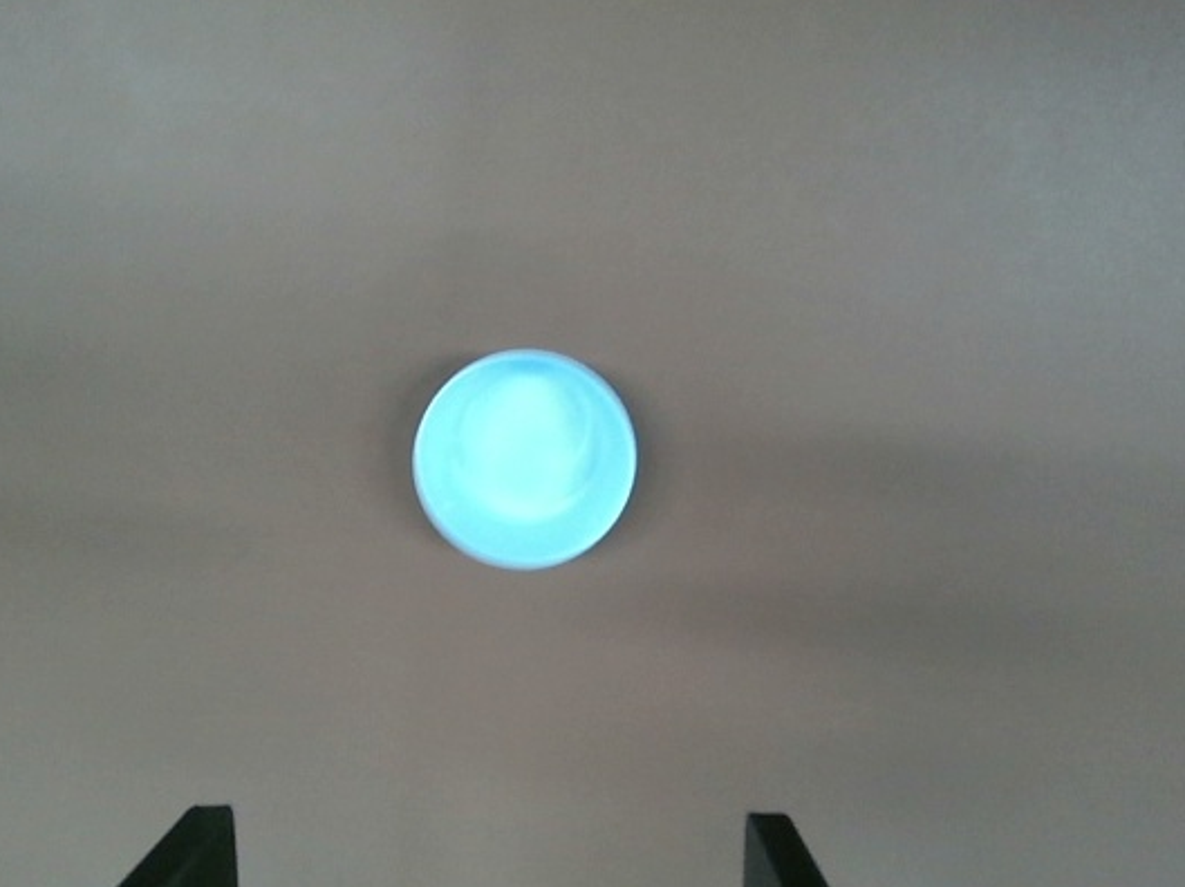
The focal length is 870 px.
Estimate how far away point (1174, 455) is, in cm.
51.3
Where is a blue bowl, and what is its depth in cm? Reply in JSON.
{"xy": [527, 455], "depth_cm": 51.3}
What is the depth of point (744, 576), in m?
0.538
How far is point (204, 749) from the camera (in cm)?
57.7
